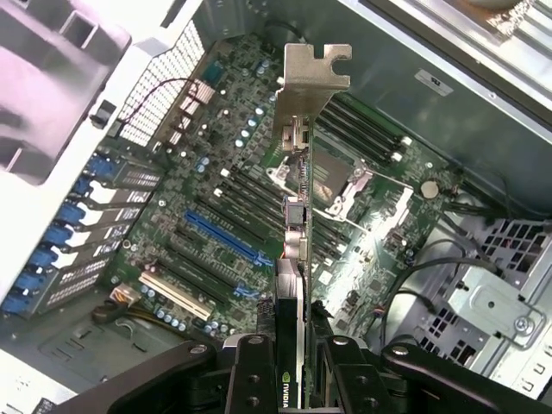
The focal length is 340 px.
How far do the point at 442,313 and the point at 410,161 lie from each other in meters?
0.176

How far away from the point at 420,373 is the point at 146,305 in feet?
1.128

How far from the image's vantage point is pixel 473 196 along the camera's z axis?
0.394m

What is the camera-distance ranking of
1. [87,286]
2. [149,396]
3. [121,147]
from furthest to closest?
[87,286] > [121,147] > [149,396]

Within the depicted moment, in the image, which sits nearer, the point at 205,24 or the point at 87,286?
the point at 205,24

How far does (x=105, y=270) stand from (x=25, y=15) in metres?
0.299

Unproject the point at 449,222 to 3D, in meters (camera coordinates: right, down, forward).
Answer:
(0.202, 0.013, 0.390)

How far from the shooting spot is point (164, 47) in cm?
23.4

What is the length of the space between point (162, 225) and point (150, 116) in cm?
12.3

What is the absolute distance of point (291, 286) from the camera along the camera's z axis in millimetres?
142

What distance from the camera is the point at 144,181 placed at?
326 millimetres

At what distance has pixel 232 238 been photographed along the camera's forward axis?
374 millimetres

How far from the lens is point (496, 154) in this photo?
304 millimetres

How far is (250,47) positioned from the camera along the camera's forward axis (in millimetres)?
371

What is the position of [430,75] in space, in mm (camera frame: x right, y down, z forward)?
(118, -103, 256)

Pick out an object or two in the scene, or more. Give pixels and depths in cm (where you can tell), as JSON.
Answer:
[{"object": "gpu", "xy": [294, 254]}, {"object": "motherboard", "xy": [215, 180], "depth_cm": 37.2}, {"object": "CPU socket", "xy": [341, 177], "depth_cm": 37.4}, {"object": "silver bracket", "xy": [311, 73], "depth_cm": 11.9}]

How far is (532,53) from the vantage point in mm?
405
